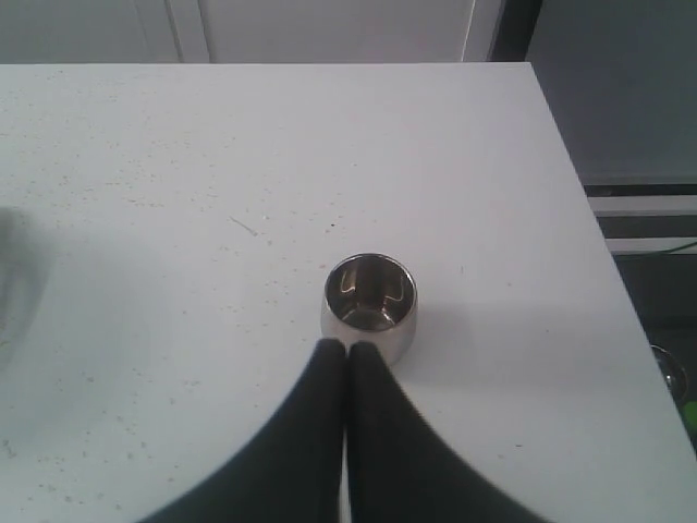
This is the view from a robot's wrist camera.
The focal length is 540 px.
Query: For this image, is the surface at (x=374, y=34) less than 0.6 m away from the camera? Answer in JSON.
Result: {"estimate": false}
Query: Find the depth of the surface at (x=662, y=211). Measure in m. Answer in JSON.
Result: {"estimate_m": 1.297}
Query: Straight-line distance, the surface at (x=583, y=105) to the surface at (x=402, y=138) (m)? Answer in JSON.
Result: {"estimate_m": 0.650}
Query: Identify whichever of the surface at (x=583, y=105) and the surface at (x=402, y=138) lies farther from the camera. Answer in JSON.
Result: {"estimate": "surface at (x=583, y=105)"}
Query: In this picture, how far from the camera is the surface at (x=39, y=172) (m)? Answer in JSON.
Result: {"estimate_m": 0.561}
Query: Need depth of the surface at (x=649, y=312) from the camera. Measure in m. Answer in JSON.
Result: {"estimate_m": 1.070}
